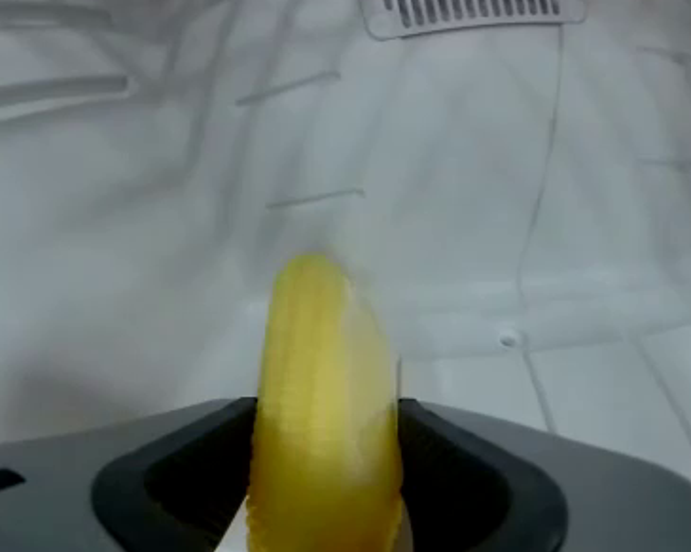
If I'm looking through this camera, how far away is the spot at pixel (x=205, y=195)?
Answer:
15.4 centimetres
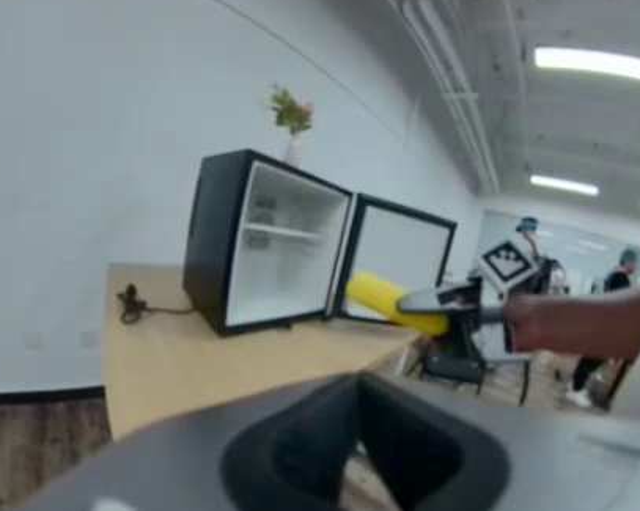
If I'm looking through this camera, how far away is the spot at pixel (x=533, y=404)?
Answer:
147.1 centimetres
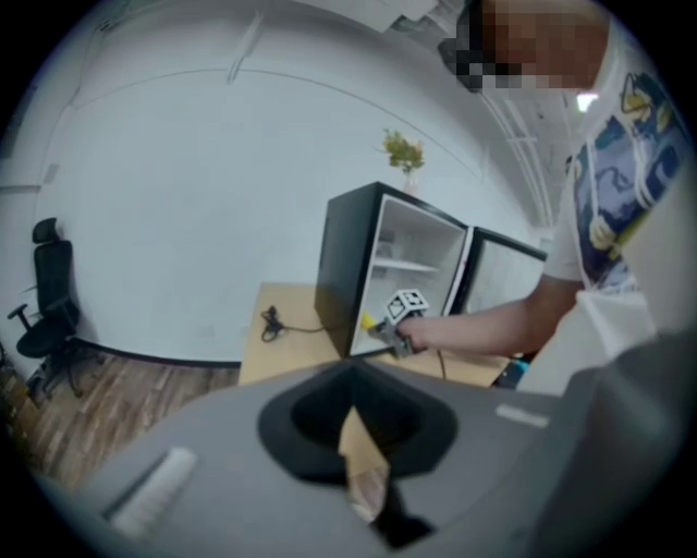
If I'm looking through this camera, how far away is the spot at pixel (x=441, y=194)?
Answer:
133.1 centimetres
